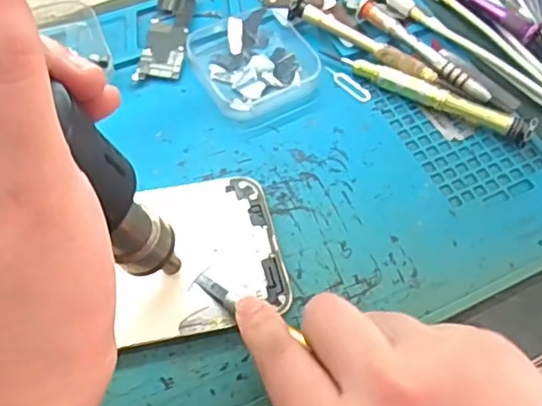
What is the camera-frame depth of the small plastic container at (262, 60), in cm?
34.9
